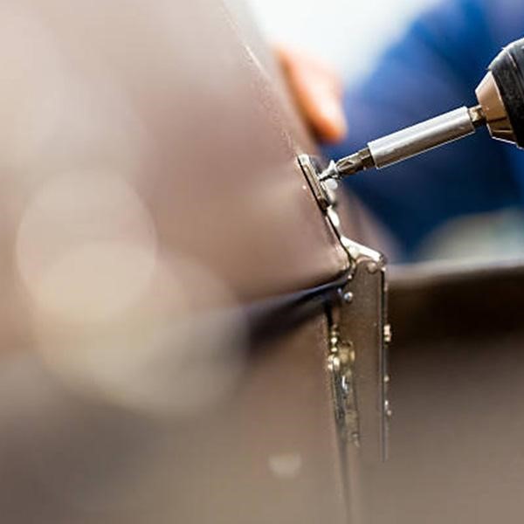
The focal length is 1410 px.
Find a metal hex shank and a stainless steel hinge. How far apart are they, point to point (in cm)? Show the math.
Metal hex shank: pixel (422, 137), depth ~ 59.7 cm
Stainless steel hinge: pixel (356, 346), depth ~ 62.7 cm
Difference across the image ~ 9.4 cm
Depth difference = 62.7 - 59.7 = 3.0 cm
Total distance = sqrt(difference across the image**2 + depth difference**2) = sqrt(9.4**2 + 3.0**2) = 9.9 cm
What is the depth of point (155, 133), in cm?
48.4
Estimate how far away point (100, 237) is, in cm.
45.1
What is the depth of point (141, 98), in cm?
48.4
